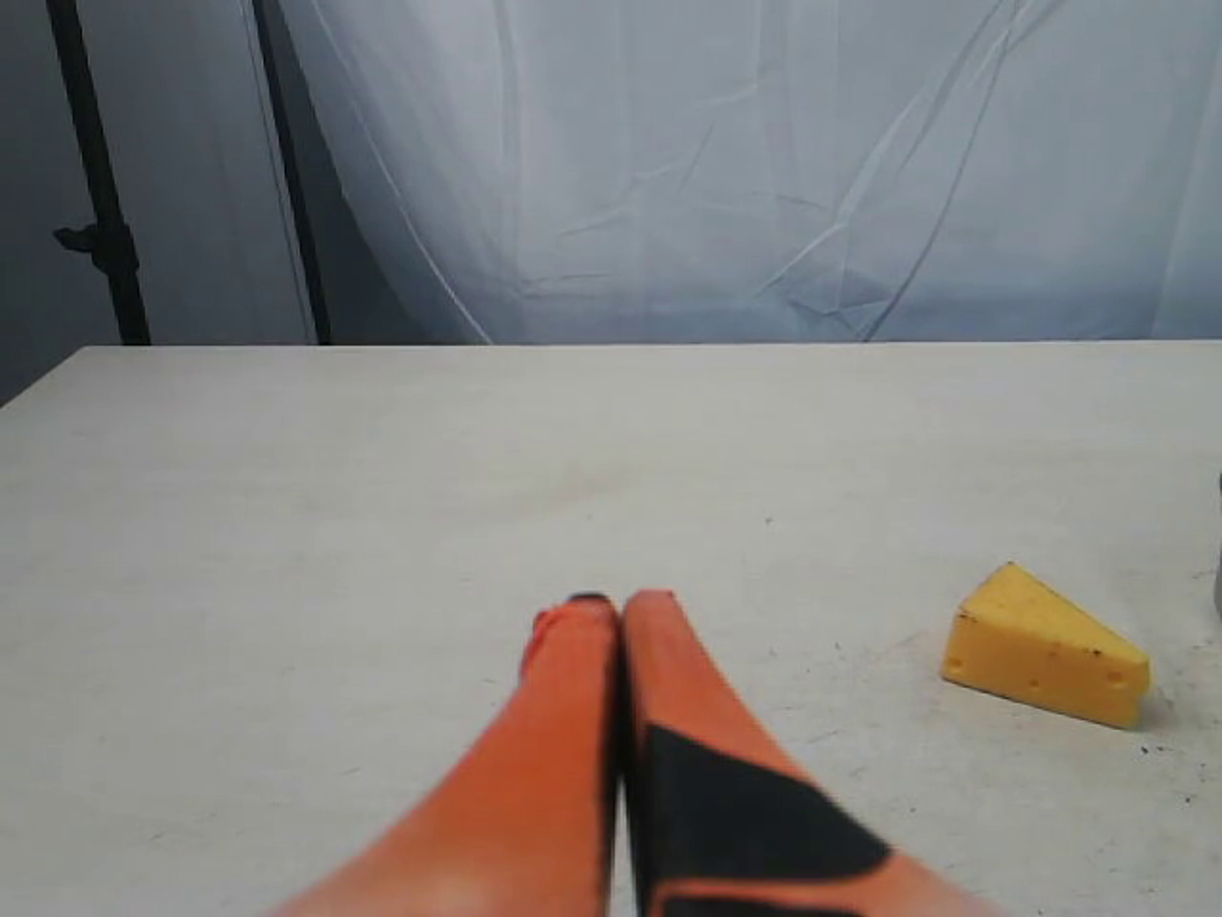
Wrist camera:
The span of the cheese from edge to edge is 4.4 cm.
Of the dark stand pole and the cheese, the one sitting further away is the dark stand pole.
